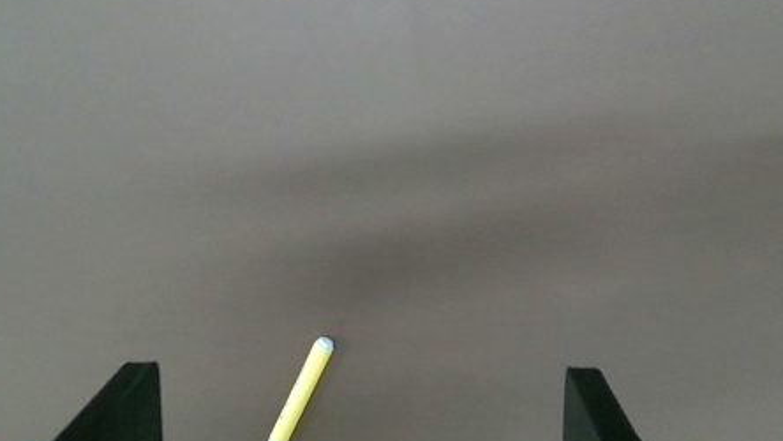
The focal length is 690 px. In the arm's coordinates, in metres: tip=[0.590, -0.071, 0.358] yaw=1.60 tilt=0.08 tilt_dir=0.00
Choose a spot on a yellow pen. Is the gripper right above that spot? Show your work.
Yellow pen: pixel (321, 351)
Going straight down, the gripper lands at: (395, 122)
Offset right in the image ≈ -0.063 m
Offset up in the image ≈ -0.184 m
Image right, in the arm's axes = (cos(yaw), sin(yaw)) = (cos(1.60), sin(1.60)) = (-0.029, 1.000)
Image up, in the arm's axes = (-sin(yaw), cos(yaw)) = (-1.000, -0.029)
Move = offset right × image right + offset up × image up = -0.063 × (-0.029, 1.000) + (-0.184) × (-1.000, -0.029) = (0.186, -0.058) m
Target = tip + move = (0.590, -0.071) + (0.186, -0.058) = (0.776, -0.129) m
Length of the move = √(0.186² + (-0.058)²) = 0.195 m
Lined up (within 0.02 m)? 0.195 ≥ 0.02, so no
